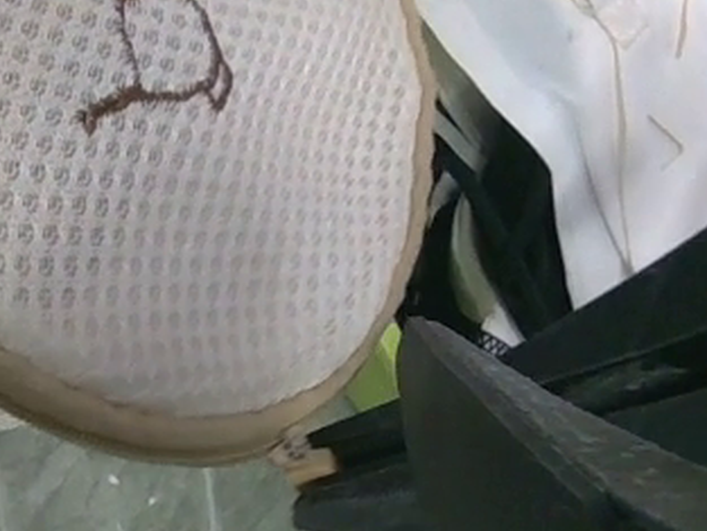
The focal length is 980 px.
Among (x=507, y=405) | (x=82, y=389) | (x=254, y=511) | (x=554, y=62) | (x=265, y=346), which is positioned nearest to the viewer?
(x=507, y=405)

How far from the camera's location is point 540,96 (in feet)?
1.010

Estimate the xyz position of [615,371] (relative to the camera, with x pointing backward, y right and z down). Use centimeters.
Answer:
(-17.3, 4.3, 1.8)

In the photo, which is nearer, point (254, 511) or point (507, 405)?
point (507, 405)

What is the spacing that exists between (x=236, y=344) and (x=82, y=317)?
0.032 meters

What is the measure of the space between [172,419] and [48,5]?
6.9 centimetres

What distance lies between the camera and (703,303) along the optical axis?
0.167 metres

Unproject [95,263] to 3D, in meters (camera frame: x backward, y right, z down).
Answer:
(-0.147, -0.040, 0.000)

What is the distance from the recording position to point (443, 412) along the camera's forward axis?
0.427 ft

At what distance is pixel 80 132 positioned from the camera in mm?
148

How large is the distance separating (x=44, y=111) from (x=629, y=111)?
225 mm

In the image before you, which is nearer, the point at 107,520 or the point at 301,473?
the point at 301,473

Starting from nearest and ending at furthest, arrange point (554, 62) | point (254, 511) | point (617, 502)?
point (617, 502)
point (554, 62)
point (254, 511)

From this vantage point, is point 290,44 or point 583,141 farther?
point 583,141

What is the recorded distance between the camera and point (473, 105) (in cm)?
34.6

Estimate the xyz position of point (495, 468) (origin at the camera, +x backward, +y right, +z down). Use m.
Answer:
(-0.110, 0.015, 0.022)

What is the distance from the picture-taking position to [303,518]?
0.599 ft

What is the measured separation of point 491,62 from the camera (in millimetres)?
307

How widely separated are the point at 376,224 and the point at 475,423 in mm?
89

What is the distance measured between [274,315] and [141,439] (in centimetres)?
3.6

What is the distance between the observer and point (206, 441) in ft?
0.531

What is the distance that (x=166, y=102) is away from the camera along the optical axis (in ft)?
0.531
